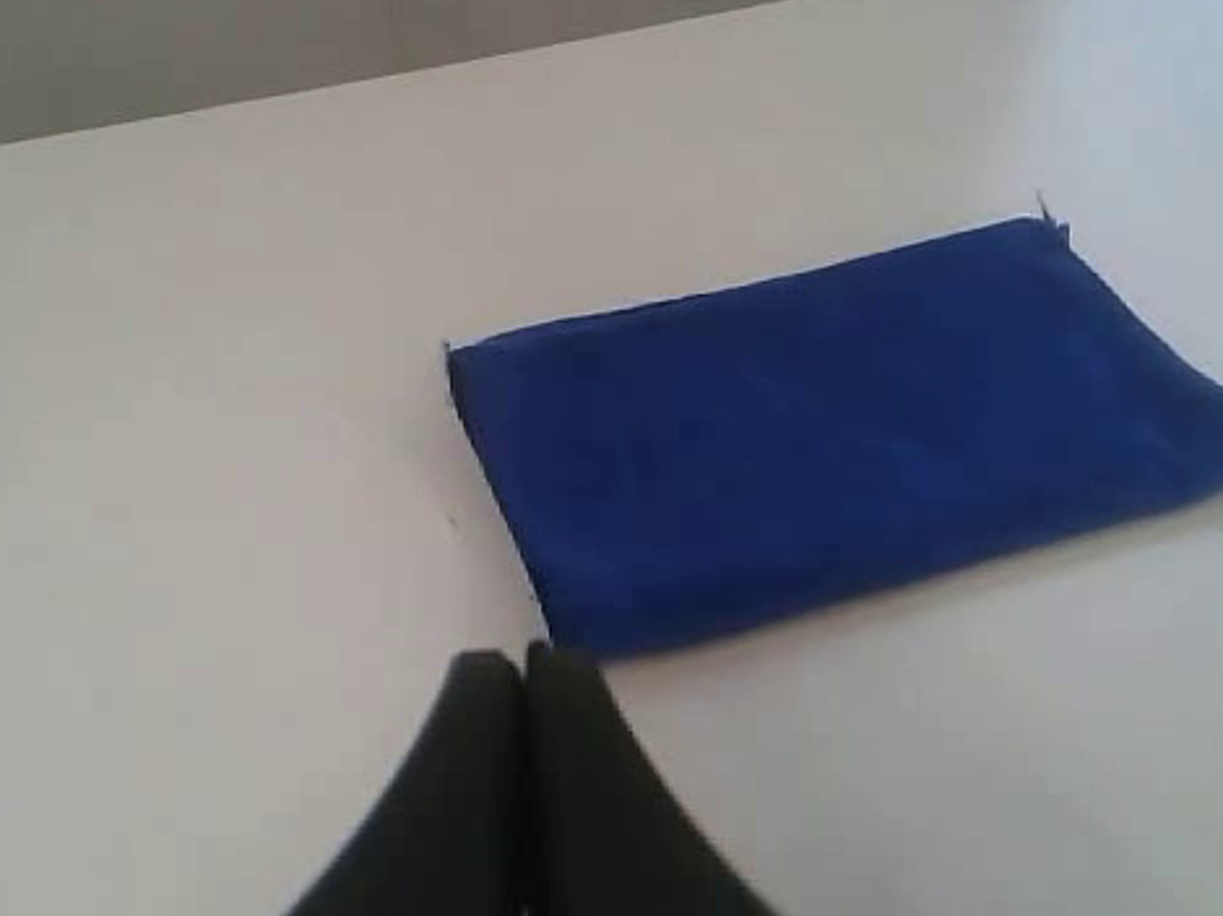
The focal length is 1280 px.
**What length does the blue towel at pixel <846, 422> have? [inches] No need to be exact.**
About 11 in, I think.

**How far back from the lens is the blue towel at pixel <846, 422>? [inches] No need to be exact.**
Roughly 20 in.

